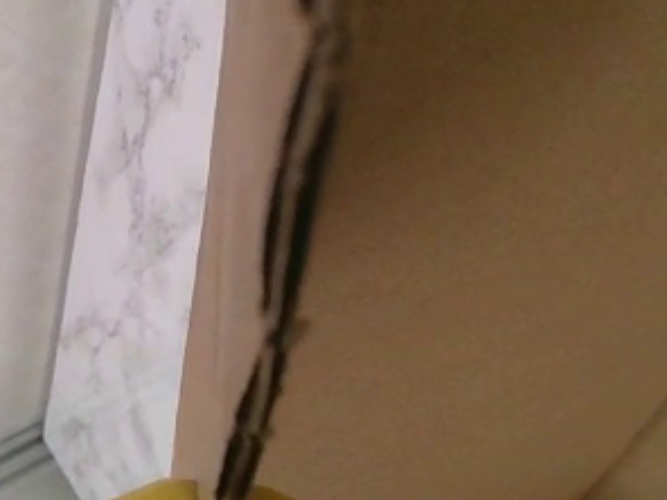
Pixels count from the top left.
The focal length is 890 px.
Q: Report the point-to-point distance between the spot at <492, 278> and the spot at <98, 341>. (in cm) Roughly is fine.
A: 48
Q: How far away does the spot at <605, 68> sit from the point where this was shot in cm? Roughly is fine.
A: 14
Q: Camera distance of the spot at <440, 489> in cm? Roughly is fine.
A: 25
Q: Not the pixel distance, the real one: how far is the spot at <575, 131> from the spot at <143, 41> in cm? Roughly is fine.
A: 31
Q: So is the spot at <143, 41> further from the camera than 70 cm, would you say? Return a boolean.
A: False
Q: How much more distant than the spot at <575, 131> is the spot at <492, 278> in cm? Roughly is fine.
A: 2
